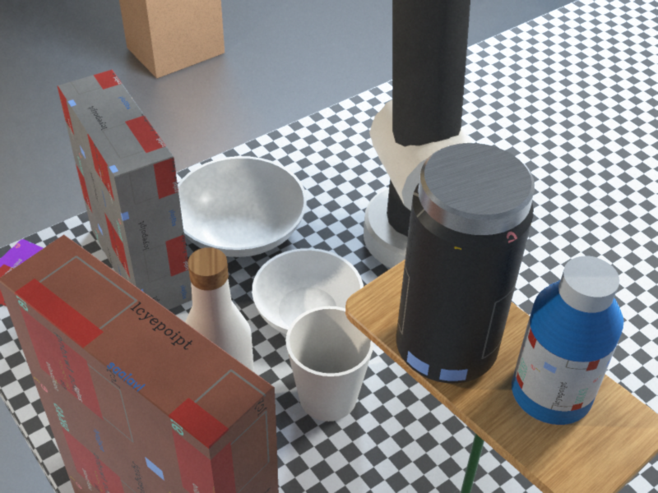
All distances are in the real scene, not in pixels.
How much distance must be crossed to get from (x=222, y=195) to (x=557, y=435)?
24.30 inches

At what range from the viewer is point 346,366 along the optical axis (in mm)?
898

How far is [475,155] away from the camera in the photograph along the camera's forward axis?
50.0cm

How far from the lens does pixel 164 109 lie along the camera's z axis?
2198 mm

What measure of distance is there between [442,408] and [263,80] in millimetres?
1531

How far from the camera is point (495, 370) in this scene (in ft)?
1.91

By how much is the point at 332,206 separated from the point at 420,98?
0.834ft

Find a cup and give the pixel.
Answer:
[330, 353]

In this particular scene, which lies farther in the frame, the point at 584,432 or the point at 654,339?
the point at 654,339

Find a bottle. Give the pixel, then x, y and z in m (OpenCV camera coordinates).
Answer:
(569, 343), at (0.132, 0.053, 0.502)

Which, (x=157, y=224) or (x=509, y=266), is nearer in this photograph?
(x=509, y=266)

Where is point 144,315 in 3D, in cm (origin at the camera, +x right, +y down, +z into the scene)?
(-11.9, 4.4, 58.9)

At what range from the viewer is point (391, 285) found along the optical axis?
2.069 feet

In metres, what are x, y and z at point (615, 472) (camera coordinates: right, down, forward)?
(0.167, 0.132, 0.534)

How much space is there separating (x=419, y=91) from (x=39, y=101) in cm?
157.5

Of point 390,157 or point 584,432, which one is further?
point 390,157

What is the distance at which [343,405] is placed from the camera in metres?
0.86

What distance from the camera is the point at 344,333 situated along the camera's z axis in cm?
87.5

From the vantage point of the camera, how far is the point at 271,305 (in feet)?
3.17
